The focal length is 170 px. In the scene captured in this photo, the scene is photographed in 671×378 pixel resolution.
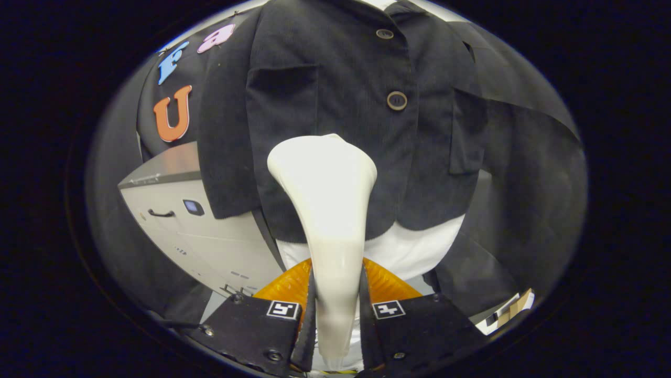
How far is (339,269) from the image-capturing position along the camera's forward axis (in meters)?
0.11

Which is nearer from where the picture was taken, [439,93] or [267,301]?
[267,301]

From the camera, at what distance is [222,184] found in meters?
0.18

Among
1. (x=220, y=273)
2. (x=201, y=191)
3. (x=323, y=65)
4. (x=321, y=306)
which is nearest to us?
(x=321, y=306)

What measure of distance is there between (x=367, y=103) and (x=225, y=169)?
0.19m

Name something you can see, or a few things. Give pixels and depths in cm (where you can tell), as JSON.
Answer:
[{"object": "grey-white appliance", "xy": [188, 226]}, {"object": "dark corduroy jacket", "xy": [341, 104], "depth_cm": 16.0}, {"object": "white garment", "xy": [413, 252]}, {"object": "cream-white garment steamer", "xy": [327, 210], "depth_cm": 12.1}]

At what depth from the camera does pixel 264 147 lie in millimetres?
167

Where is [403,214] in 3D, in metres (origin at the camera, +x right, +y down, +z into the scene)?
(0.093, 0.039, 0.233)

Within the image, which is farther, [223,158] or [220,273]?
[220,273]

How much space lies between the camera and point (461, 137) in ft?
0.64

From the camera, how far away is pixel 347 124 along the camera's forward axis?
0.562ft

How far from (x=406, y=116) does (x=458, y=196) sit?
0.571 ft

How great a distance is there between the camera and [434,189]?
22.4cm

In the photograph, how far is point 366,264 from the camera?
0.13 m

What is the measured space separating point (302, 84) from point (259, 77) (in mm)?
53

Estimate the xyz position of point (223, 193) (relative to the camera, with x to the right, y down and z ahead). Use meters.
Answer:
(-0.158, 0.004, 0.188)

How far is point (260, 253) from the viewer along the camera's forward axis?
0.977 ft

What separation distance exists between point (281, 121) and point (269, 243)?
24.2 centimetres
